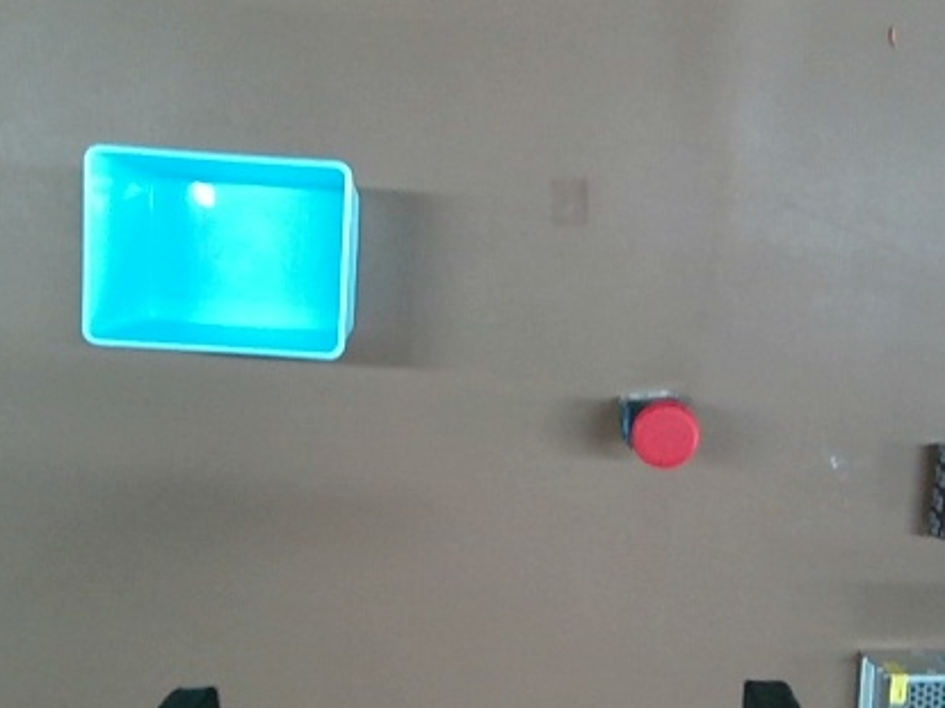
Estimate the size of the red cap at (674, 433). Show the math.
Actual span ≈ 3.9 cm
Edge pixels: (631, 433), (699, 433)
Apparent span = 699 − 631 = 68 px
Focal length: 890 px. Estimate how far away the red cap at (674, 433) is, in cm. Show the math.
Depth = focal length × actual span / apparent span = 890 × 3.9 / 68 = 51.0 cm
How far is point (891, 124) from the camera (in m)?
0.565
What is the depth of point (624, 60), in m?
0.551
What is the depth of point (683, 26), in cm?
55.0
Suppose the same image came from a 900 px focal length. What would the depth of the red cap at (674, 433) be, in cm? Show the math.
Depth = focal length × actual span / apparent span = 900 × 3.9 / 68 = 51.6 cm
